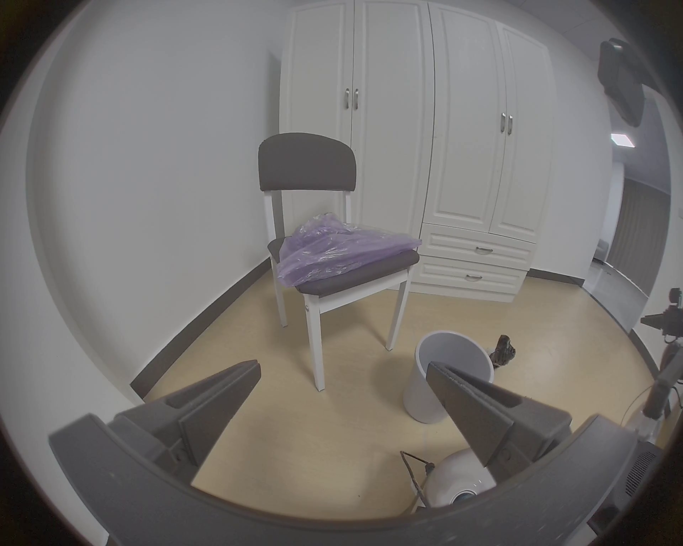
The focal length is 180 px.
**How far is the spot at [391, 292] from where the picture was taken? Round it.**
113 centimeters

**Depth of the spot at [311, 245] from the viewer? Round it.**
38 centimeters

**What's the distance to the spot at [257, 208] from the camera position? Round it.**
110 centimeters

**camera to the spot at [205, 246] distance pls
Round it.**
74 centimeters

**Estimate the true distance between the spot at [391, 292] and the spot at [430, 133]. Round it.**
91 centimeters

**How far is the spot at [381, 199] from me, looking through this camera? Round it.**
90 centimeters

